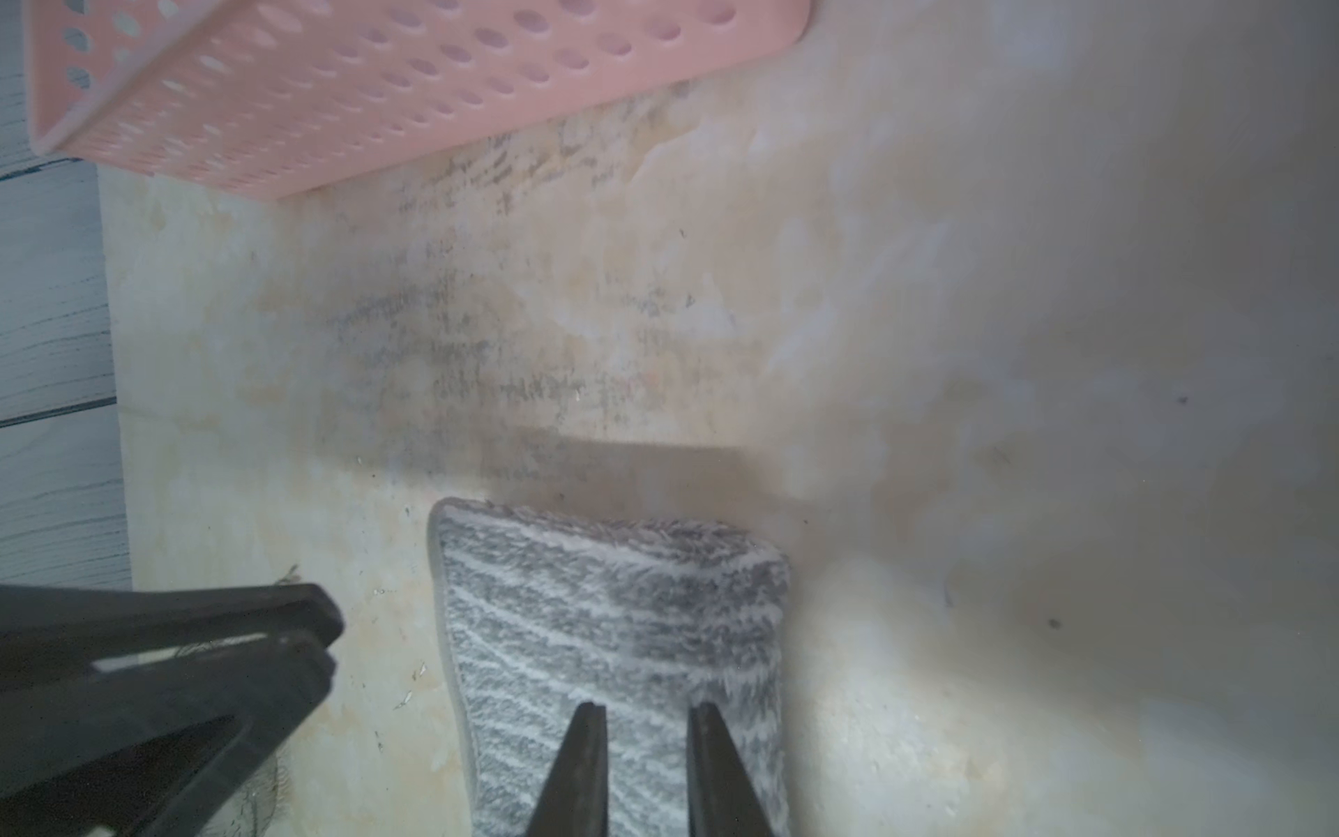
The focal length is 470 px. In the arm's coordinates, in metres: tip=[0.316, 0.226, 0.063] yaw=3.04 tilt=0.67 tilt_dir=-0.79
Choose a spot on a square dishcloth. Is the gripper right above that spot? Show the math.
Square dishcloth: pixel (616, 616)
Going straight down, the gripper lands at: (702, 664)
Gap right in the picture ≈ -0.023 m
Gap up in the picture ≈ 0.007 m
Picture right, in the arm's axes = (cos(yaw), sin(yaw)) = (cos(3.04), sin(3.04)) = (-0.995, 0.101)
Picture up, in the arm's axes = (-sin(yaw), cos(yaw)) = (-0.101, -0.995)
Move = gap right × picture right + gap up × picture up = -0.023 × (-0.995, 0.101) + 0.007 × (-0.101, -0.995) = (0.022, -0.009) m
New position = tip + move = (0.316, 0.226) + (0.022, -0.009) = (0.338, 0.217) m
Length of the move = √(0.022² + (-0.009)²) = 0.024 m
Lined up (within 0.02 m)? 0.024 ≥ 0.02, so no
